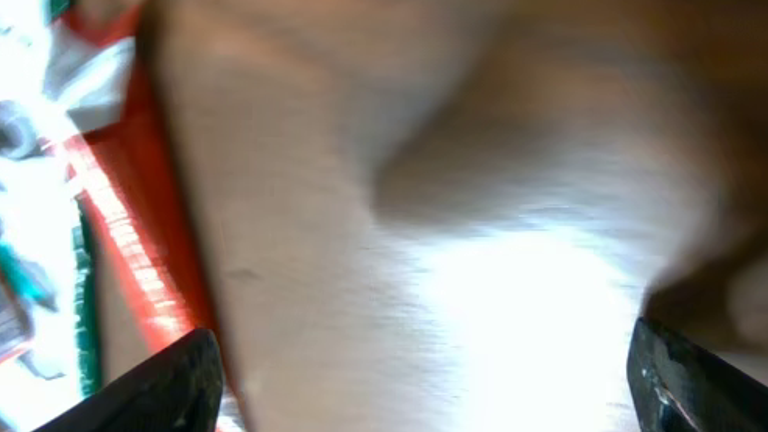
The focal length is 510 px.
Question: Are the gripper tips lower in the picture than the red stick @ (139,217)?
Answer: Yes.

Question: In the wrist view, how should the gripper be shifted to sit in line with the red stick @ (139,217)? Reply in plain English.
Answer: Approximately 74 mm to the left and 7 mm up.

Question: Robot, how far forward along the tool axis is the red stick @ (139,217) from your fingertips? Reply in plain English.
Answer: Roughly 47 mm ahead of the tips.

